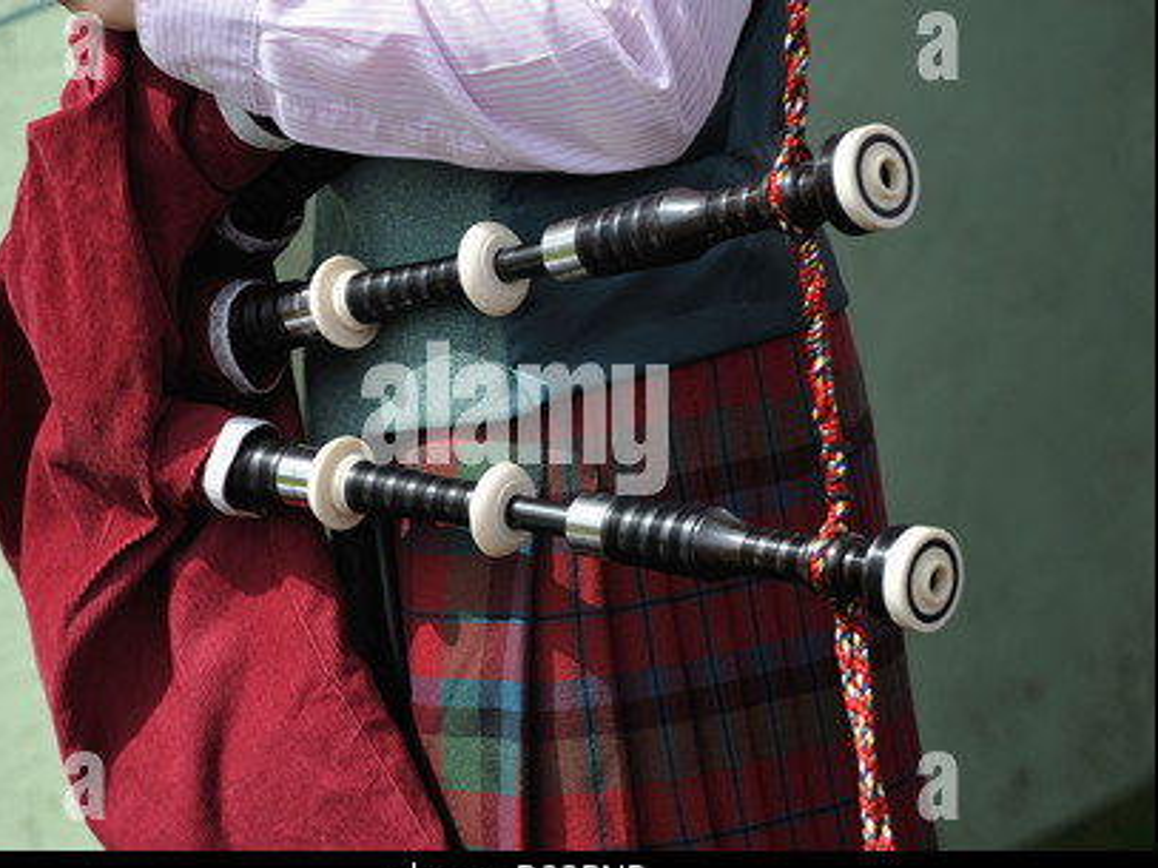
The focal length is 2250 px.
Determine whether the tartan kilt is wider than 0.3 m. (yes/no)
yes
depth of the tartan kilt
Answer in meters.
~1.4 m
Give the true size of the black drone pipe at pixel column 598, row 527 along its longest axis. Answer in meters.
~0.4 m
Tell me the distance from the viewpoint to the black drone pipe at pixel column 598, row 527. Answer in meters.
~1.3 m
